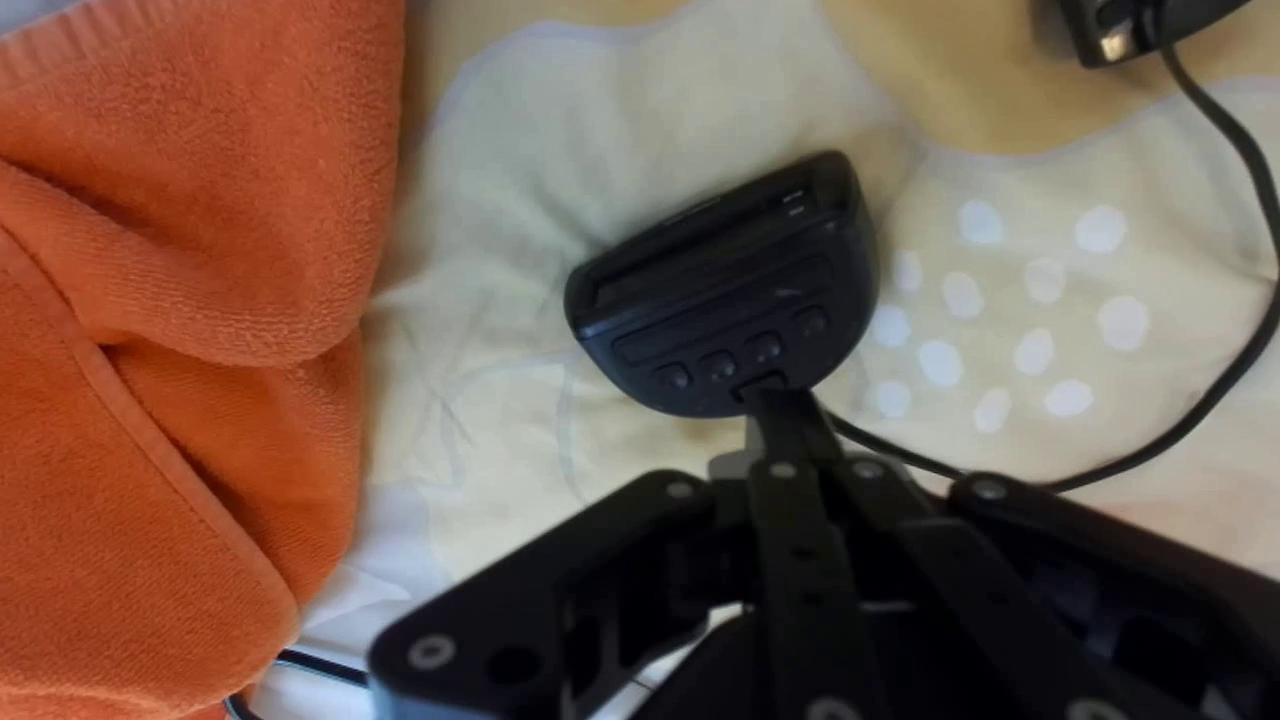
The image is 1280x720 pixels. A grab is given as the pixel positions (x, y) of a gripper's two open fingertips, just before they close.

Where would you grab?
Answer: [[646, 210], [748, 395]]

